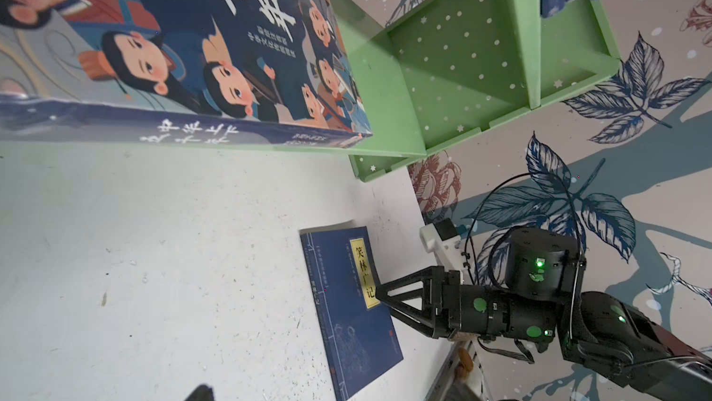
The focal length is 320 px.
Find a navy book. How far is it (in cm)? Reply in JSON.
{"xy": [363, 350], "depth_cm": 41.1}
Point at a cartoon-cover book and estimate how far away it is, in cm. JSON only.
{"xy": [174, 40], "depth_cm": 13.1}
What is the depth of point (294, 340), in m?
0.340
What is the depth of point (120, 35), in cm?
11.3
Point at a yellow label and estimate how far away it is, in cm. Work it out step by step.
Location: (360, 253)
Endpoints: (356, 239), (373, 306)
Size in pixels = sqrt((373 - 356)**2 + (306 - 239)**2) = 69 px
Actual size ~ 9.4 cm
Distance = focal length * actual size / size in pixels = 320 * 9.4 / 69 = 43.6 cm
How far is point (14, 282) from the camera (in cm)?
18.5
